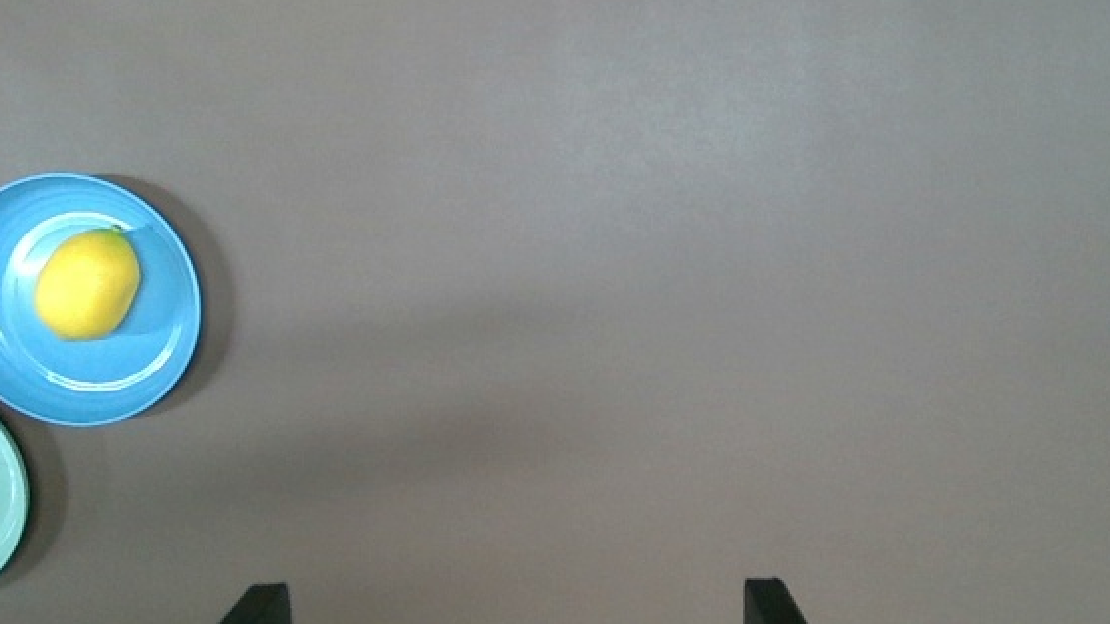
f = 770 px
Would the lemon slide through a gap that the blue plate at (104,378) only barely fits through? yes
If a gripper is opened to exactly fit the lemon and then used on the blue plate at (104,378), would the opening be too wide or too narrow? too narrow
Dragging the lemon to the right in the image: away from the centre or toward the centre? toward the centre
